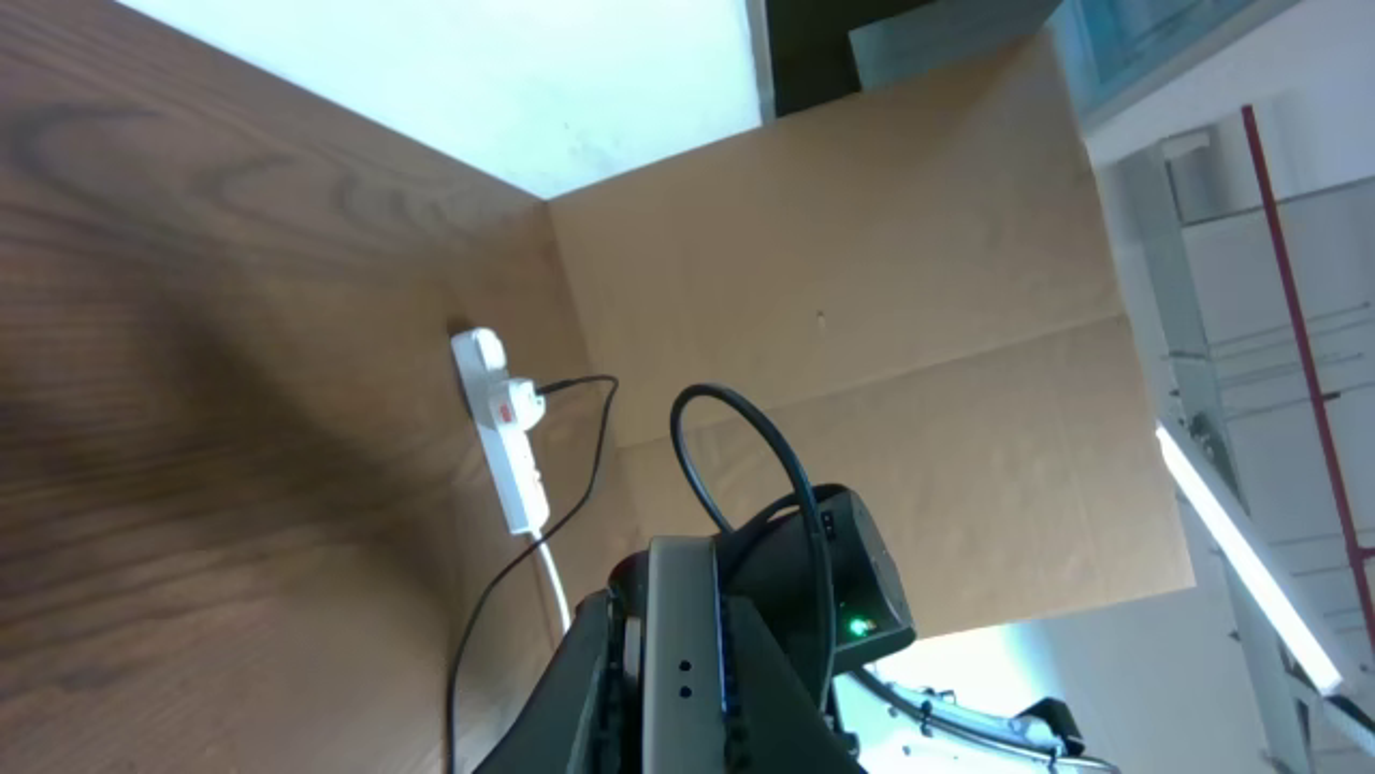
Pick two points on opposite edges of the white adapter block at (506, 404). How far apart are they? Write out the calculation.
True size ≈ 20.7 cm
Edges: (483, 330), (544, 521)
Size in pixels = √((544 − 483)² + (521 − 330)²) = 201 px
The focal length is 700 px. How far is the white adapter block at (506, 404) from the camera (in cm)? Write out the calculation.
Distance from the camera = focal length × true size / size in pixels = 700 × 20.7 / 201 = 72.1 cm
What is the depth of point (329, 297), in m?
0.52
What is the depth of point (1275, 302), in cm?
266.4
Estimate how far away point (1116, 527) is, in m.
1.01
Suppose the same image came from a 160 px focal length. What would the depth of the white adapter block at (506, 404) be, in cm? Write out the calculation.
Distance from the camera = focal length × true size / size in pixels = 160 × 20.7 / 201 = 16.5 cm
